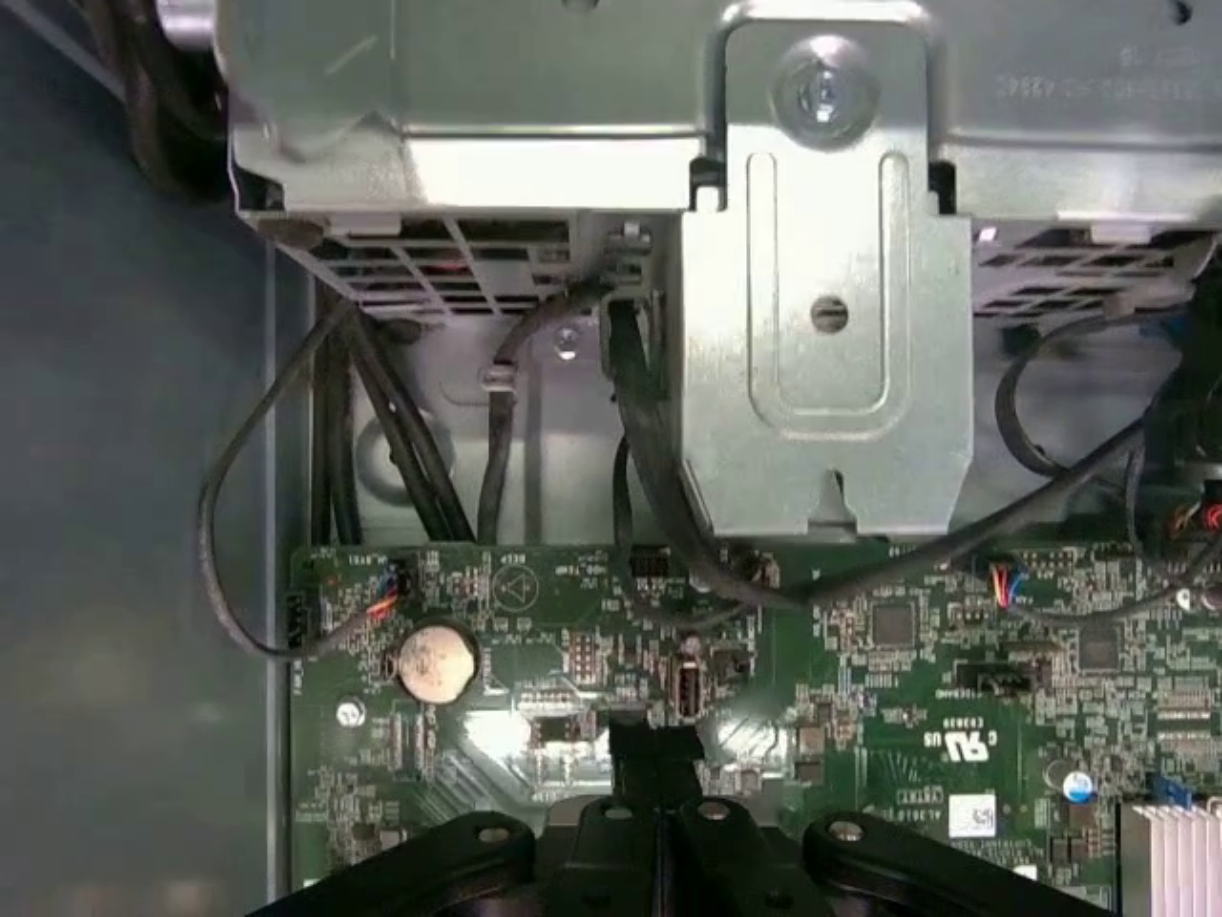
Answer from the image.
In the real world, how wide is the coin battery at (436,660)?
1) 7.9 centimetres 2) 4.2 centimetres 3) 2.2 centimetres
3
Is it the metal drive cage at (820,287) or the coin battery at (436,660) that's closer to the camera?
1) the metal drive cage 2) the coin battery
1
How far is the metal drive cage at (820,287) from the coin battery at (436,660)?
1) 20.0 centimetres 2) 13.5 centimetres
2
